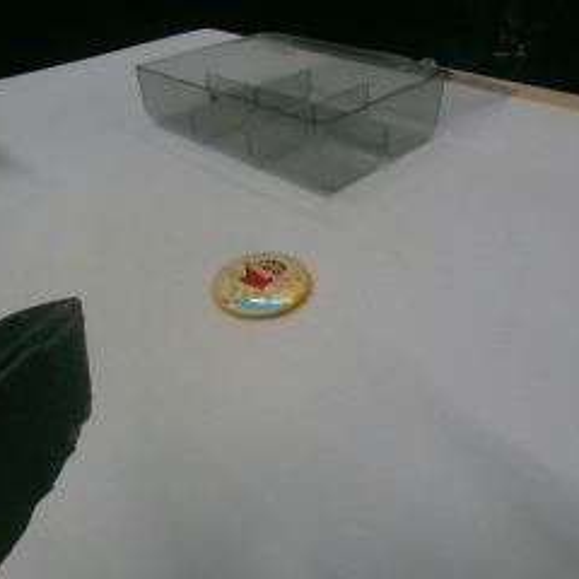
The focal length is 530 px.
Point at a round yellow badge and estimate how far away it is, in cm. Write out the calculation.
Location: (261, 283)
Endpoints: (213, 285), (310, 285)
Size in pixels = 310 − 213 = 97 px
Real size ≈ 4.4 cm
Depth = focal length × real size ÷ size in pixels = 530 × 4.4 ÷ 97 = 24.0 cm
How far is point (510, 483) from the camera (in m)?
0.161
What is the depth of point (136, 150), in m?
0.370
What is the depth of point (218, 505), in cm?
15.9
